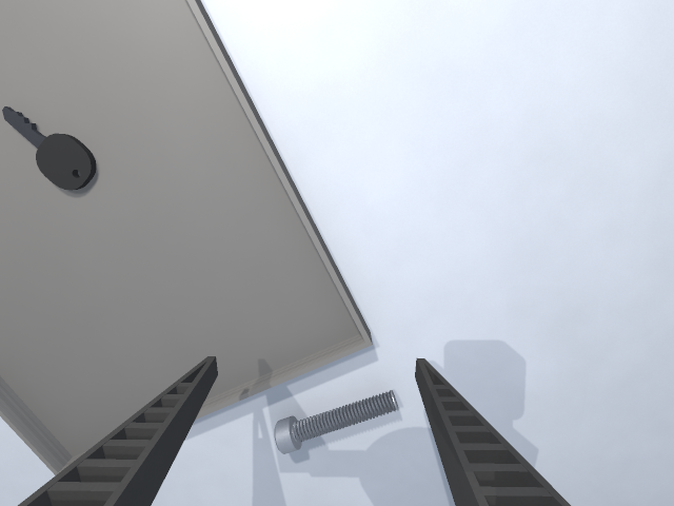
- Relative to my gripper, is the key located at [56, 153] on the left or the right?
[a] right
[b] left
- [b] left
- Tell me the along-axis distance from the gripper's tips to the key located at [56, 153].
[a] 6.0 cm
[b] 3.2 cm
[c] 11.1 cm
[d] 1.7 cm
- [b] 3.2 cm
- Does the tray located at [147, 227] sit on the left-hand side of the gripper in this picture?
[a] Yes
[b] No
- [a] Yes
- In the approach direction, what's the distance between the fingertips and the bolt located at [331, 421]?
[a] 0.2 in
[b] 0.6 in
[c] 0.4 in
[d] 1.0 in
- [d] 1.0 in
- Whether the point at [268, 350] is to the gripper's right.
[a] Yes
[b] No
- [b] No
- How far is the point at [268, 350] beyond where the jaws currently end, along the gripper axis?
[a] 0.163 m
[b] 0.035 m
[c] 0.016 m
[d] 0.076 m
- [b] 0.035 m
